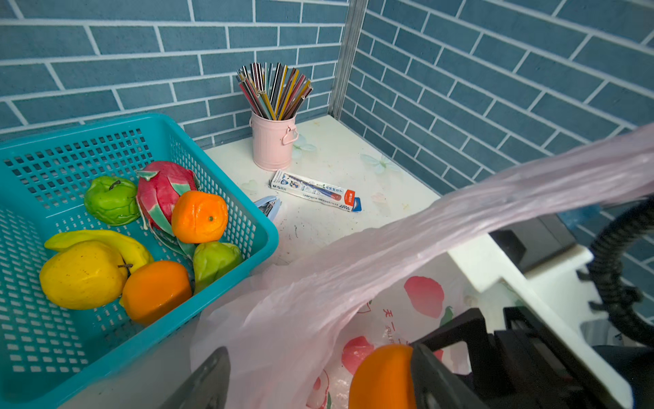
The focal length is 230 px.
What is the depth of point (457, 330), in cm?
15.6
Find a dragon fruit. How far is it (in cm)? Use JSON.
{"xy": [166, 181], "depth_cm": 34.0}
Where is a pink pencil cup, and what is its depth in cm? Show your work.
Pixel: (276, 135)
Endpoints: (270, 170), (275, 120)
Span in pixels = sqrt((275 - 270)**2 + (170 - 120)**2) = 50 px
True span ~ 10.9 cm
Distance = focal length * true span / span in pixels = 230 * 10.9 / 50 = 50.1 cm
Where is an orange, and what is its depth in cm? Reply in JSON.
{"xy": [157, 286], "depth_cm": 28.3}
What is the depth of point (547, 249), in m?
0.099
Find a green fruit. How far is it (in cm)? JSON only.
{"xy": [110, 198], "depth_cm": 33.7}
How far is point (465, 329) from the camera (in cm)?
15.5
